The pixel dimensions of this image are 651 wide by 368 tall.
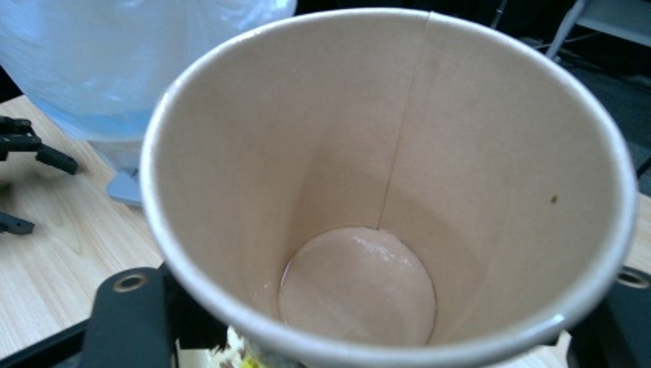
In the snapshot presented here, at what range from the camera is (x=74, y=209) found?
36.2 cm

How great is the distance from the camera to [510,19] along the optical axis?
1876mm

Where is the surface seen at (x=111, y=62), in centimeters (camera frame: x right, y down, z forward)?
(-14.9, -8.5, 23.1)

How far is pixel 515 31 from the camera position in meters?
1.91

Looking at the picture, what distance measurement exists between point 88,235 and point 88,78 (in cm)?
18.1

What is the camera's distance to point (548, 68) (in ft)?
0.25

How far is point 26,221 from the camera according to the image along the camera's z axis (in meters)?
0.33

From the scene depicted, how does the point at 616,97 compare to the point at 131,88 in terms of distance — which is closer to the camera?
the point at 131,88

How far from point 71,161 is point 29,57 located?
0.604ft

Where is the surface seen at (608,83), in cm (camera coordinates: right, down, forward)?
(143.0, -50.5, 166.9)

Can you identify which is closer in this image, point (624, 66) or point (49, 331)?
point (49, 331)

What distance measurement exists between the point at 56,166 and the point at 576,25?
2276 millimetres

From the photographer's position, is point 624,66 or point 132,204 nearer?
point 132,204

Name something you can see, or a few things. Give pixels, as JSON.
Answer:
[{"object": "cup", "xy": [383, 192]}]

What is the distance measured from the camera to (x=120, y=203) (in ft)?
1.12

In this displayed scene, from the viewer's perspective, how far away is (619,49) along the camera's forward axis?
1.69 meters

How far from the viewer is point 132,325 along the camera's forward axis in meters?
0.06

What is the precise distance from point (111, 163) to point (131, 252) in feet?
0.32
